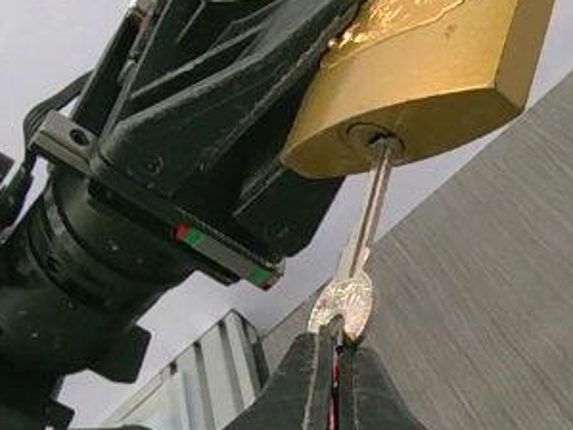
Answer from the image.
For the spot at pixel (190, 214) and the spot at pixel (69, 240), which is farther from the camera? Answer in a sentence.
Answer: When the spot at pixel (190, 214) and the spot at pixel (69, 240) are compared by camera distance, the farther is the spot at pixel (69, 240).
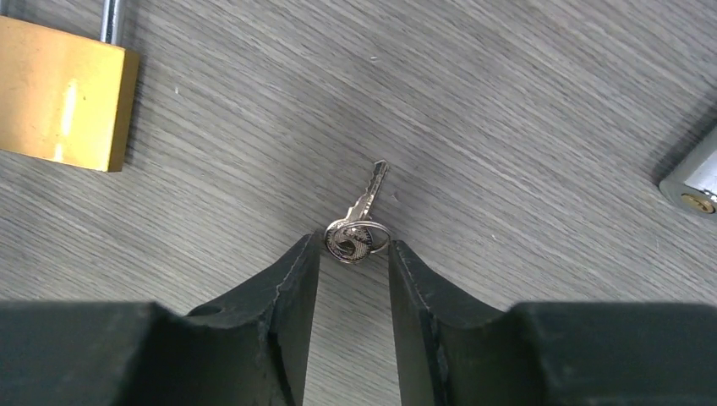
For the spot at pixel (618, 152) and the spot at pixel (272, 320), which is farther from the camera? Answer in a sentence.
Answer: When the spot at pixel (618, 152) and the spot at pixel (272, 320) are compared by camera distance, the farther is the spot at pixel (618, 152).
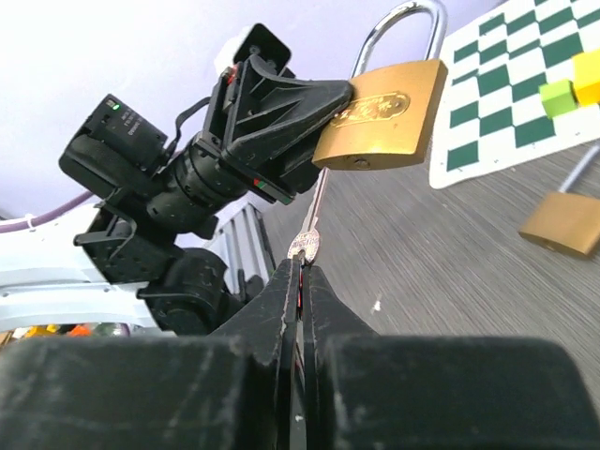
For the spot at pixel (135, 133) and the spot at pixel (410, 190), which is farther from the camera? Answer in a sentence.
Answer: When the spot at pixel (135, 133) and the spot at pixel (410, 190) are compared by camera distance, the farther is the spot at pixel (410, 190).
